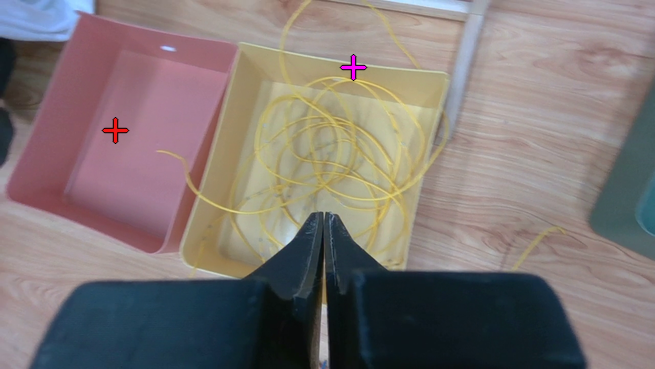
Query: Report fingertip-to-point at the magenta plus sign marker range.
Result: about 17.1 centimetres
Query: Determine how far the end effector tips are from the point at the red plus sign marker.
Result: about 33.1 centimetres
